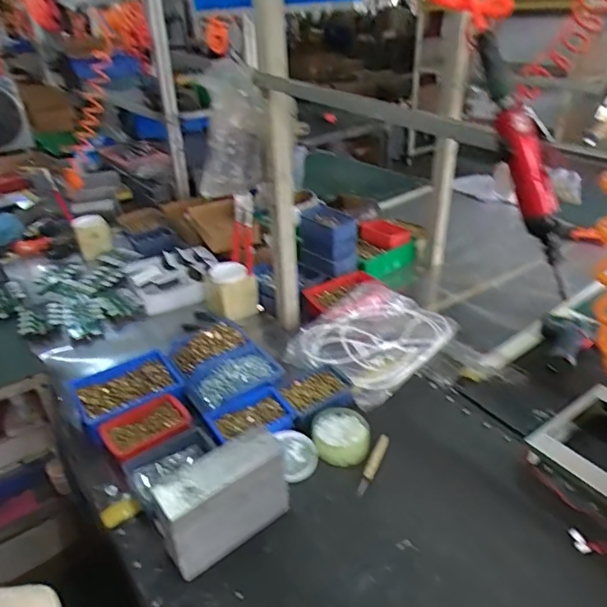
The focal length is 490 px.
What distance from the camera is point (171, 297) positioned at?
4.346 ft

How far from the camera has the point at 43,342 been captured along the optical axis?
1185 millimetres

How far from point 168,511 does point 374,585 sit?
30.7cm

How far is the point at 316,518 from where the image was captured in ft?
2.585

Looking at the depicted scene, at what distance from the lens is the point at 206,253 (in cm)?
150.6

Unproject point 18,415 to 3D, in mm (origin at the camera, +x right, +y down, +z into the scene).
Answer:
(-705, 278, 1218)

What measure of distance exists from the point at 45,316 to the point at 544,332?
1.268 m

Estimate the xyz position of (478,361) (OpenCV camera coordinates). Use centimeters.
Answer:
(38.9, 12.9, 109.5)

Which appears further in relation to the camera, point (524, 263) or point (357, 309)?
point (524, 263)

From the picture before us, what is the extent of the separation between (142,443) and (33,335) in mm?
542

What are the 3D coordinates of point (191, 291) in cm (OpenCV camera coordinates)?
(-30.0, -3.2, 131.6)

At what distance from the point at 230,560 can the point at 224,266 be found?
0.737 m

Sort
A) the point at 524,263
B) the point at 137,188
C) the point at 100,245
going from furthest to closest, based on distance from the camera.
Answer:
the point at 137,188
the point at 100,245
the point at 524,263

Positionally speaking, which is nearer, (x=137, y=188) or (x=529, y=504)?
(x=529, y=504)

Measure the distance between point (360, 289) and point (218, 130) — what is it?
496 millimetres

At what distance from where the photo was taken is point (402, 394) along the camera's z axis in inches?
39.87

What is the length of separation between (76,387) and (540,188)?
909 millimetres

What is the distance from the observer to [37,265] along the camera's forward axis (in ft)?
5.020

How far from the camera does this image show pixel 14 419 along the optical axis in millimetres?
1220

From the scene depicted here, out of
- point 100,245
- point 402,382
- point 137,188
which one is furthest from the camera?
point 137,188

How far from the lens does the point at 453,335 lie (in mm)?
1159

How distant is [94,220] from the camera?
1.582 meters

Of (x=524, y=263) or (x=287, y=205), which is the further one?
(x=524, y=263)
